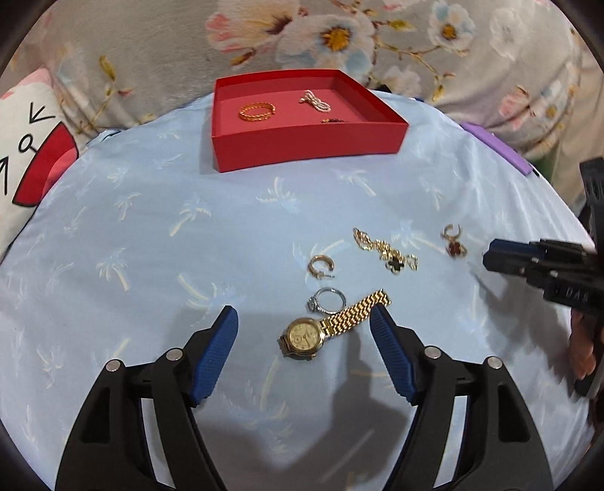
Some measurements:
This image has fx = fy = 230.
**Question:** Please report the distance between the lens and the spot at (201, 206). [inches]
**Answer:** 7.9in

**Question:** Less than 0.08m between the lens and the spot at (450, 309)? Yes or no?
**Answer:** no

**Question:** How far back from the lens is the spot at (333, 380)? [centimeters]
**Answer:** 11.2cm

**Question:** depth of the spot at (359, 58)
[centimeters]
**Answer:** 39.1cm

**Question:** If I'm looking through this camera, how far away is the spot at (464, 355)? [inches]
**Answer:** 4.6in

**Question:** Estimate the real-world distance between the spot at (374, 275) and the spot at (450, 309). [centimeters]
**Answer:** 6.6cm

